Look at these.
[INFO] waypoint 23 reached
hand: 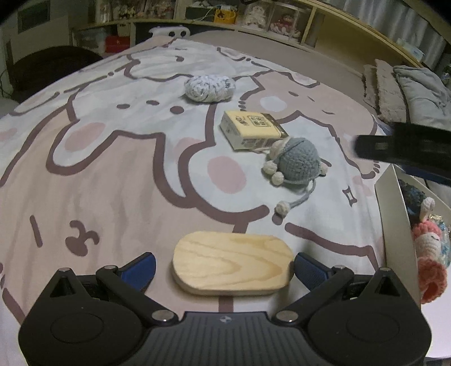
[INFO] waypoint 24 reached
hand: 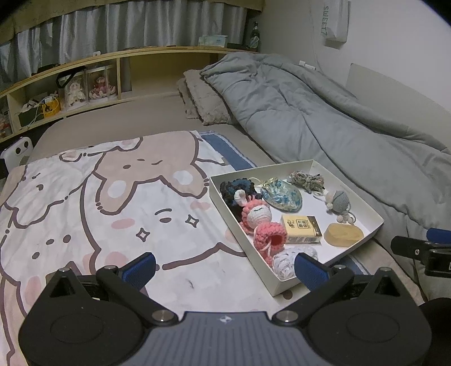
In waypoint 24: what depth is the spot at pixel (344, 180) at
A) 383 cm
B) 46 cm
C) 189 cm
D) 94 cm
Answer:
B
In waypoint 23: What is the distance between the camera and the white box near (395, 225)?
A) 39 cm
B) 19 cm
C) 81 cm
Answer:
B
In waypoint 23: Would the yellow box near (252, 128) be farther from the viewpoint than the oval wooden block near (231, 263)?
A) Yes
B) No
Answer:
A
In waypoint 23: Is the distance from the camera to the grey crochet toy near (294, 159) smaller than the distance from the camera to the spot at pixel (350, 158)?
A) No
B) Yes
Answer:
B
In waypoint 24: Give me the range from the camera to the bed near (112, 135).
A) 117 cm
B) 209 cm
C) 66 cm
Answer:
C
